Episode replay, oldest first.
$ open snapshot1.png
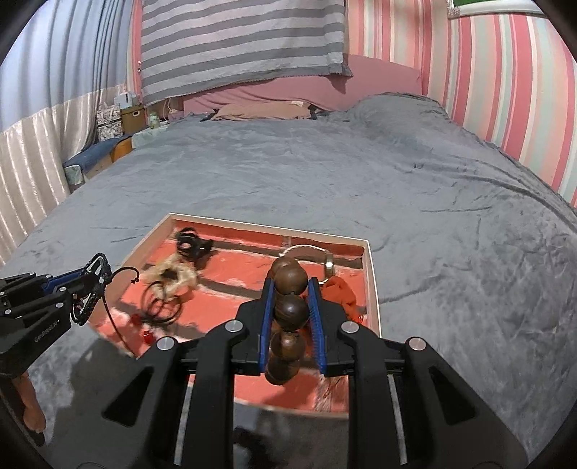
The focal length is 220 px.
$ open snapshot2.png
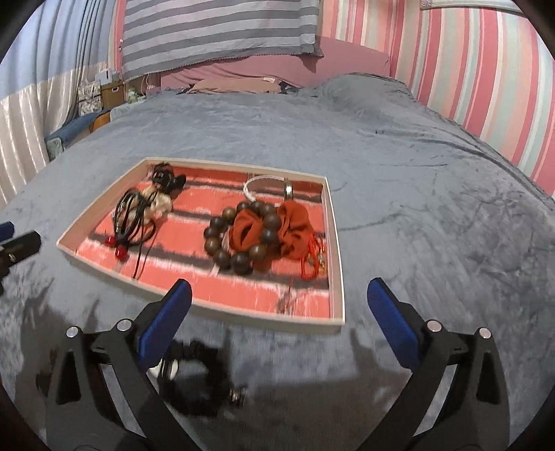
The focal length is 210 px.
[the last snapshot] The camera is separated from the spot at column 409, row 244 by 10 inches.
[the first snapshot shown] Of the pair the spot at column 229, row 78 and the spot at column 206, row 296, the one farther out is the spot at column 229, row 78.
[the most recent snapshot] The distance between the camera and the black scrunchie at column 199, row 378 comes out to 5 inches.
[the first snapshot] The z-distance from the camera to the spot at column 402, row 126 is 32 inches.
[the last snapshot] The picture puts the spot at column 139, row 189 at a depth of 12 inches.
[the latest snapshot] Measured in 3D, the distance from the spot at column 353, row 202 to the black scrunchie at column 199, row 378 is 13 inches.
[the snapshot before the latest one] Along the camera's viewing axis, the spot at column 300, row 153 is 28 inches out.
